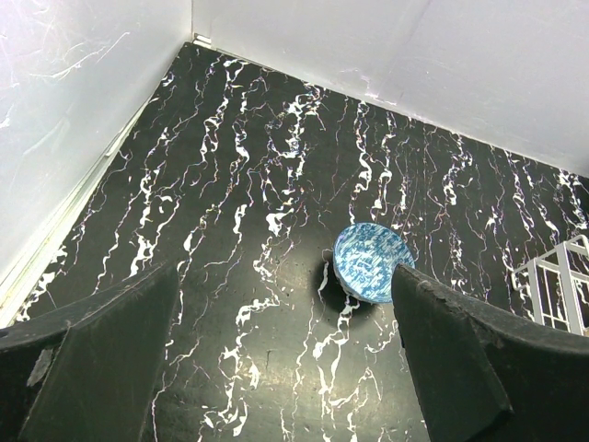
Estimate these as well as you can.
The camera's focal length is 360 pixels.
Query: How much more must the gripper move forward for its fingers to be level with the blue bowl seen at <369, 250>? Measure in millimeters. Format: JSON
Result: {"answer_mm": 234}
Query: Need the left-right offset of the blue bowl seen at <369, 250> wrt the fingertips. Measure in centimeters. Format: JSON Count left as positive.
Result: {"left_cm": -12.1}
